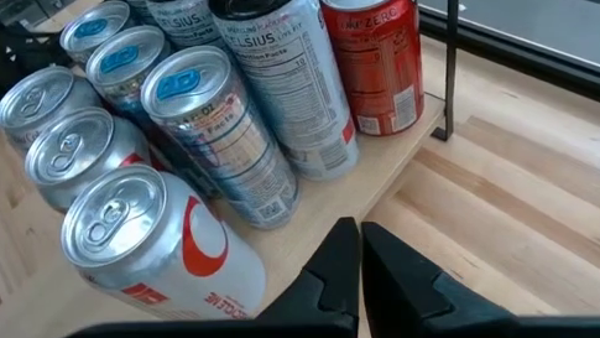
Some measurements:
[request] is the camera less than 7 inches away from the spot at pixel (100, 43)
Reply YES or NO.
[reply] NO.
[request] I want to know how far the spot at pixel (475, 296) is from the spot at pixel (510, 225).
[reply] 10.7 inches.
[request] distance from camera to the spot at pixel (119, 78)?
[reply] 9.3 inches.
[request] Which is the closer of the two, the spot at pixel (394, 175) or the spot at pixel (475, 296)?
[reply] The spot at pixel (475, 296).
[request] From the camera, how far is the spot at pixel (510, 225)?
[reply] 11.8 inches.
